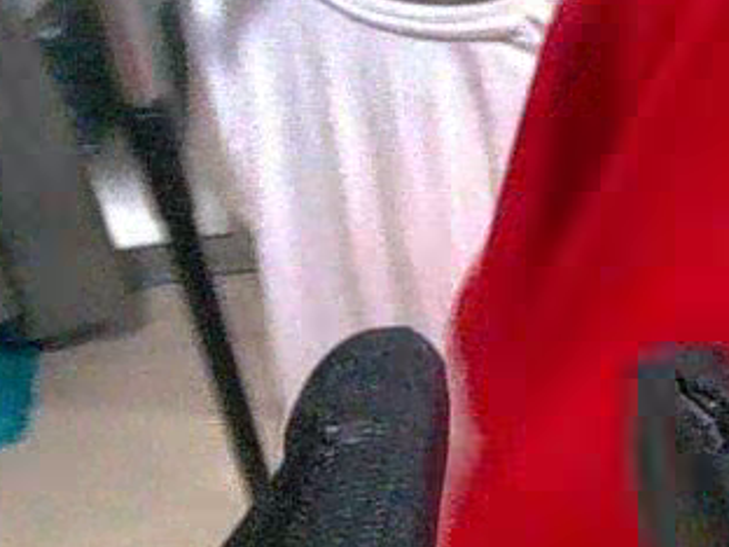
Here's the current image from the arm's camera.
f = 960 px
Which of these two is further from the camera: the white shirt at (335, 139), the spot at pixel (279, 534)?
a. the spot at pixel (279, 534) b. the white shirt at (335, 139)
b
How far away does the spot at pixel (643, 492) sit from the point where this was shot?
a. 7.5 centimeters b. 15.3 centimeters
a
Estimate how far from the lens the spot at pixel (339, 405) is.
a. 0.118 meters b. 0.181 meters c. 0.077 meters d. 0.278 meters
c
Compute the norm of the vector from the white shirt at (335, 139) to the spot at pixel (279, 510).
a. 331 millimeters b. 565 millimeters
b
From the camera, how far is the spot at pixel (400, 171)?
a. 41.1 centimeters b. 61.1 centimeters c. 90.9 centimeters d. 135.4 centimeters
b
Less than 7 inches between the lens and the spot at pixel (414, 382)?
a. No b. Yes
b
